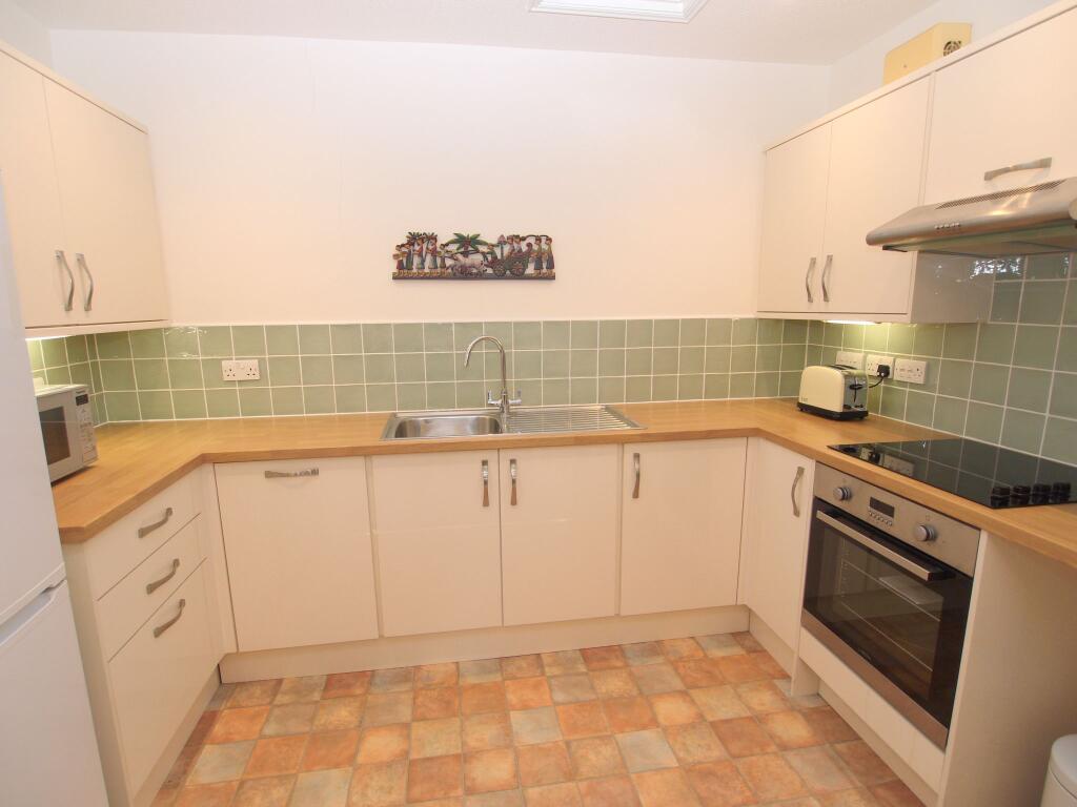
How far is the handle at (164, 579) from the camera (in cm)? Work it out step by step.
Opposite edges: (147, 594), (180, 561)
Real size: about 13.4 cm
Apparent size = sqrt((180 - 147)^2 + (594 - 561)^2) = 47 px
Focal length: about 560 px
Distance = focal length * real size / apparent size = 560 * 13.4 / 47 = 159.7 cm
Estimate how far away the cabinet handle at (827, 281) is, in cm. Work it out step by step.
Opposite edges: (827, 255), (824, 302)
Real size: about 18.4 cm
Apparent size = sqrt((827 - 824)^2 + (302 - 255)^2) = 47 px
Distance = focal length * real size / apparent size = 560 * 18.4 / 47 = 219.2 cm
